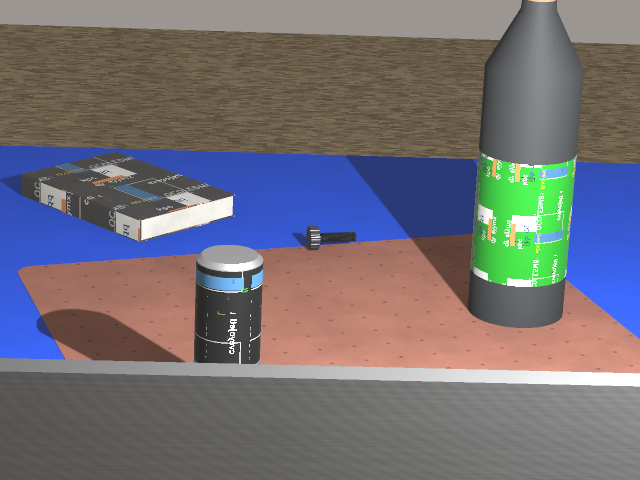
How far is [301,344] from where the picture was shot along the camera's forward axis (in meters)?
1.815

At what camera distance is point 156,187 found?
214.1cm

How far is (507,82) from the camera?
1807mm

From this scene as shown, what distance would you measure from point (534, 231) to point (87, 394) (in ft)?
2.335

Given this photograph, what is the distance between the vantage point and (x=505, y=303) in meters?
1.869

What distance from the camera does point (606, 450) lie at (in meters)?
1.246

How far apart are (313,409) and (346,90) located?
4648 millimetres

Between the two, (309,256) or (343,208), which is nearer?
(309,256)

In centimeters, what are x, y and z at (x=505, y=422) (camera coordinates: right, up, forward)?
(11.1, -10.9, 123.7)

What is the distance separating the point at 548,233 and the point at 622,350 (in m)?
0.123

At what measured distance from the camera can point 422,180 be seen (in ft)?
7.485

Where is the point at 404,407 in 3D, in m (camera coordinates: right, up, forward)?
(0.050, -0.100, 1.232)

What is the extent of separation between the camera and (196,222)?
2.103m

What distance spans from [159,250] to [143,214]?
0.159 ft

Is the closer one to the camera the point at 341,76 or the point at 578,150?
the point at 578,150

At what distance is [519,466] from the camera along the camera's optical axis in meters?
1.247

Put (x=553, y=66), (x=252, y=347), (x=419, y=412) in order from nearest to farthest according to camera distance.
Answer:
(x=419, y=412) → (x=252, y=347) → (x=553, y=66)
